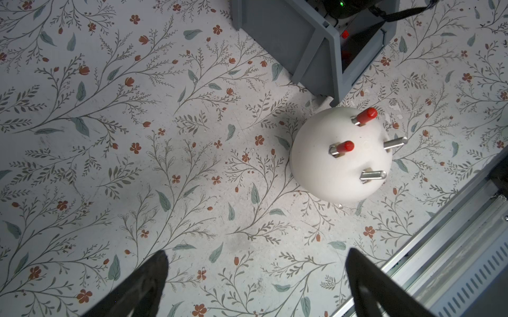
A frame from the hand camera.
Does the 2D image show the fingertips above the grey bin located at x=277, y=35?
No
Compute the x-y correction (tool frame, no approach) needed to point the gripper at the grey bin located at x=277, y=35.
3.5 cm right, 12.1 cm up
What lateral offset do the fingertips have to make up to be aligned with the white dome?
9.2 cm right
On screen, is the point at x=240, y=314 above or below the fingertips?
Below
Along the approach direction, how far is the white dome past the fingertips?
About 10.3 cm
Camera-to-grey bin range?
About 26.5 cm
